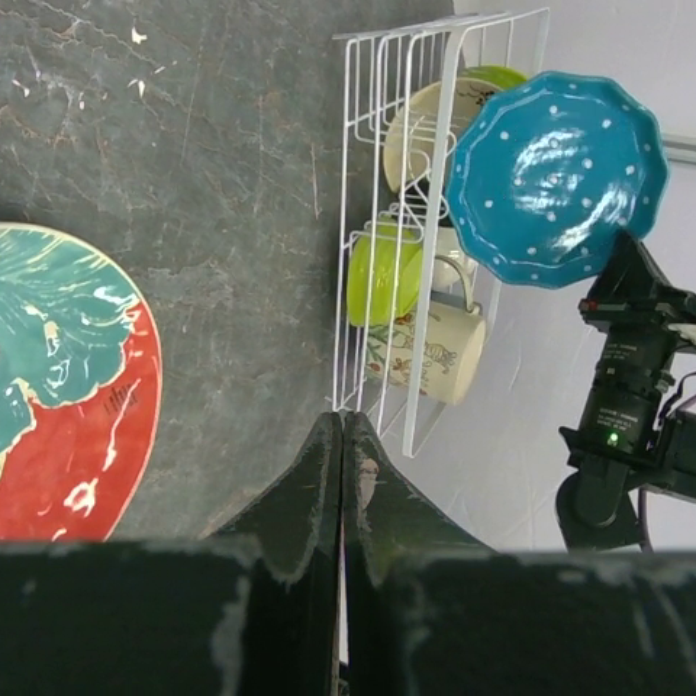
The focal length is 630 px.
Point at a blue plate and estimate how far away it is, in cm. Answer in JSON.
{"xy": [560, 174], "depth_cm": 56.3}
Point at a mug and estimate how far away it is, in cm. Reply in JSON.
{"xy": [454, 322], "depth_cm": 64.8}
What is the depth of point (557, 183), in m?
0.567
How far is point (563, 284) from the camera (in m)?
0.605
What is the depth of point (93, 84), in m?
0.310
